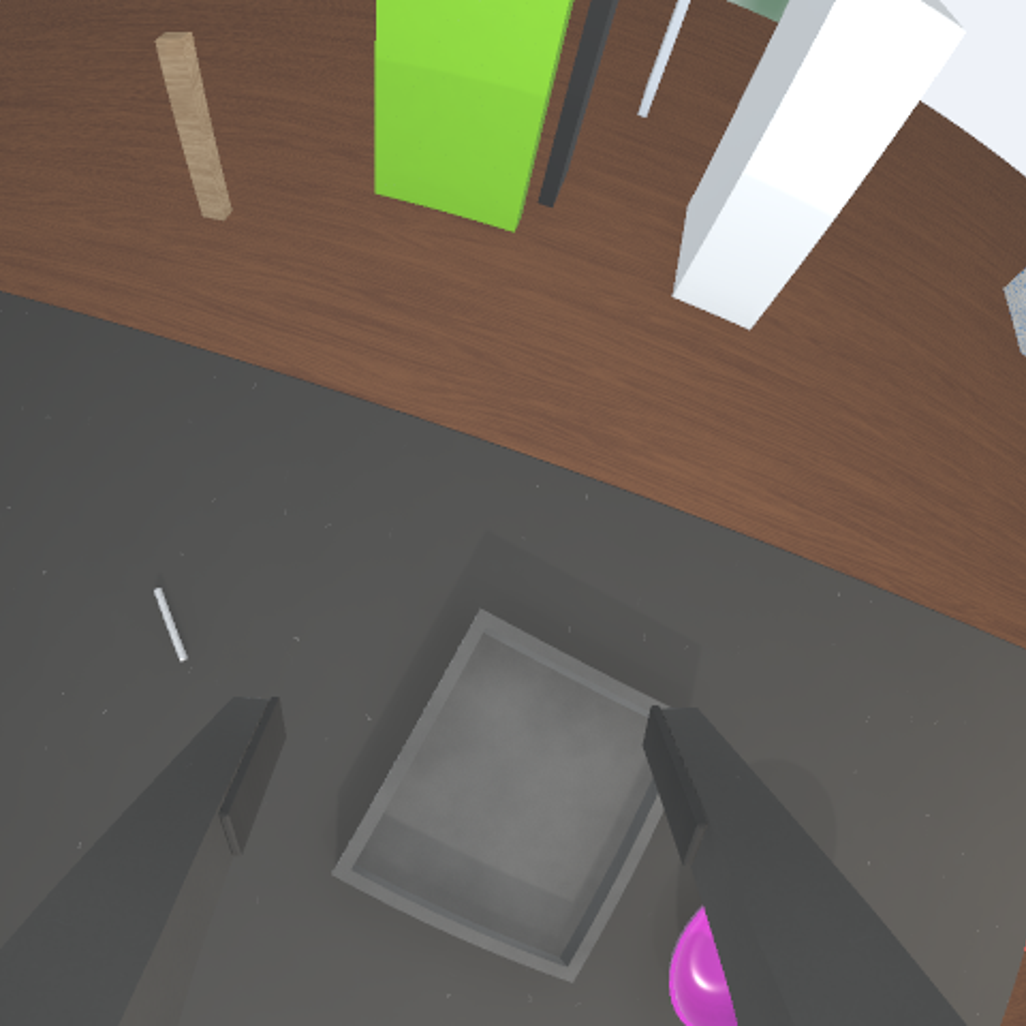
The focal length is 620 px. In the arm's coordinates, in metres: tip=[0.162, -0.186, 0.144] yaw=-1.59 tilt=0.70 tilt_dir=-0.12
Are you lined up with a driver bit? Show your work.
Driver bit: at (169, 625)
Going straight down, the gripper lands at: (426, 730)
Error right in the image: about -0.154 m
Error up in the image: about 0.048 m
Image right, in the arm's axes = (cos(yaw), sin(yaw)) = (cos(-1.59), sin(-1.59)) = (-0.019, -1.000)
Image up, in the arm's axes = (-sin(yaw), cos(yaw)) = (1.000, -0.019)
Move = error right * image right + error up * image up = -0.154 * (-0.019, -1.000) + 0.048 * (1.000, -0.019) = (0.051, 0.153) m
New position = tip + move = (0.162, -0.186) + (0.051, 0.153) = (0.213, -0.033) m
Distance to move = sqrt(0.051^2 + 0.153^2) = 0.161 m
Lined up (within 0.02 m)? 0.161 >= 0.02, so no
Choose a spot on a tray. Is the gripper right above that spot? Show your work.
Tray: at (514, 802)
Going straight down, the gripper lands at: (426, 730)
Error right in the image: about 0.051 m
Error up in the image: about -0.040 m
Image right, in the arm's axes = (cos(yaw), sin(yaw)) = (cos(-1.59), sin(-1.59)) = (-0.019, -1.000)
Image up, in the arm's axes = (-sin(yaw), cos(yaw)) = (1.000, -0.019)
Move = error right * image right + error up * image up = 0.051 * (-0.019, -1.000) + (-0.040) * (1.000, -0.019) = (-0.041, -0.050) m
New position = tip + move = (0.162, -0.186) + (-0.041, -0.050) = (0.121, -0.236) m
Distance to move = sqrt((-0.041)^2 + (-0.050)^2) = 0.065 m
Lined up (within 0.02 m)? 0.065 >= 0.02, so no
